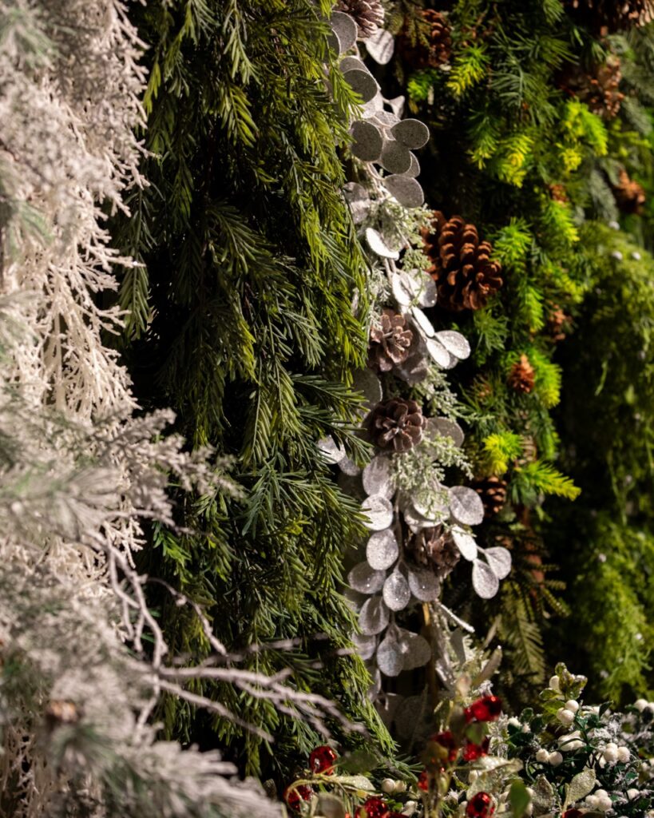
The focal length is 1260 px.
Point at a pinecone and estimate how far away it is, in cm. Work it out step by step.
Pixel: (460, 264)
Endpoints: (437, 210), (480, 308)
Apparent size = sqrt((480 - 437)^2 + (308 - 210)^2) = 107 px
Real size: about 7.0 cm
Distance from the camera = focal length * real size / apparent size = 1260 * 7.0 / 107 = 82.4 cm
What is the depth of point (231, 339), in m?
0.665
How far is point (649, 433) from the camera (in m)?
0.976
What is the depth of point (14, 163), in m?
0.586
